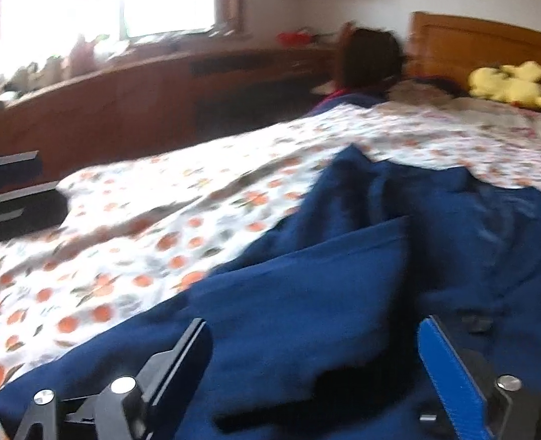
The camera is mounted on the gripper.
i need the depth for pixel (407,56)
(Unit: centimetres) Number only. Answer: 153.7
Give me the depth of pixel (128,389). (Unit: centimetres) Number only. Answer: 6.8
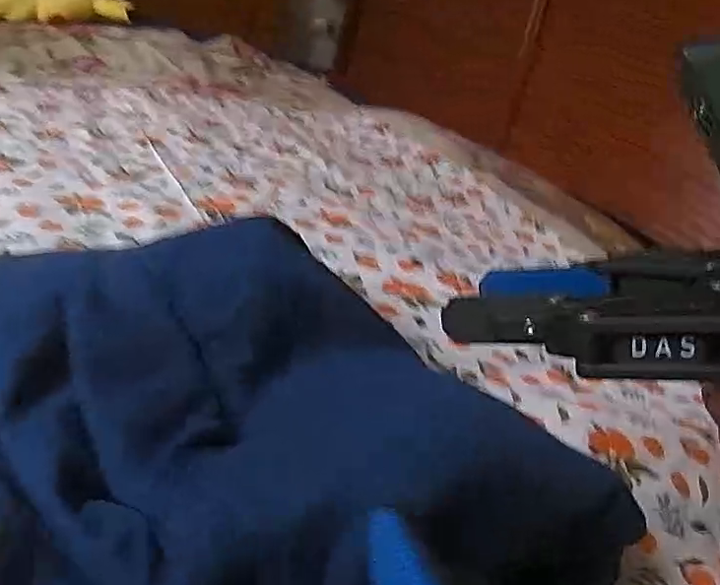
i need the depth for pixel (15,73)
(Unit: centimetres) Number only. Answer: 105.0
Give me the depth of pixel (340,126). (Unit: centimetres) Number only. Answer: 117.4
